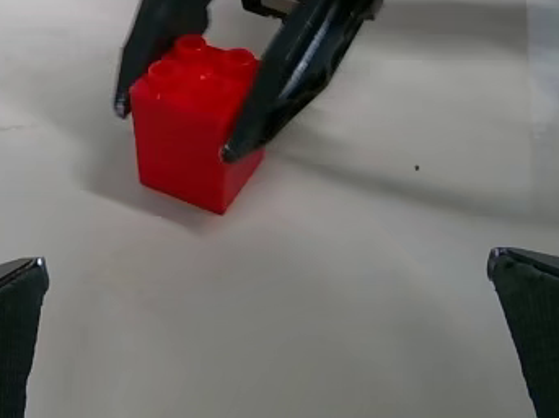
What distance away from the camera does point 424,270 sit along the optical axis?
204 mm

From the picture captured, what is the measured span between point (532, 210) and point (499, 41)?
4.91 inches

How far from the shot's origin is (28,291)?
0.091m

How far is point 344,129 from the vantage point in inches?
9.82

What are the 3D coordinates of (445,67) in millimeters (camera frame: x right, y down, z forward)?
(73, -63, 297)

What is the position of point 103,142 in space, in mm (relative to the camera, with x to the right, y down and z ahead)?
(-63, -24, 227)

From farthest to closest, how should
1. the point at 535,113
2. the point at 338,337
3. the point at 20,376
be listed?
the point at 535,113, the point at 338,337, the point at 20,376

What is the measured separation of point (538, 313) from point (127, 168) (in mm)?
156

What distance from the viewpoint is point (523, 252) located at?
101 millimetres

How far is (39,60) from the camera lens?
264 mm

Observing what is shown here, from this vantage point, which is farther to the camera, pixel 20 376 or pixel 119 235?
pixel 119 235

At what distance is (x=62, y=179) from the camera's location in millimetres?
212

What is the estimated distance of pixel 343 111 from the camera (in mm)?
258

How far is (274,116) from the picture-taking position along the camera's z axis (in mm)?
185

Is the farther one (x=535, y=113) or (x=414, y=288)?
(x=535, y=113)

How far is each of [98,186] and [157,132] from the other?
0.034 metres

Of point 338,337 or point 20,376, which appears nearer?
point 20,376

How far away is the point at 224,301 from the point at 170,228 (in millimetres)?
33

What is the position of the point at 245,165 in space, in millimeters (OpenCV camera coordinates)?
(-11, -14, 209)

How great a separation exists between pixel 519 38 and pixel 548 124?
7.5 cm

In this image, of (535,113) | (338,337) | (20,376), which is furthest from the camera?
(535,113)

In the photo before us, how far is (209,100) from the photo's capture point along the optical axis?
183 millimetres

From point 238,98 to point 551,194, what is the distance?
12.2cm
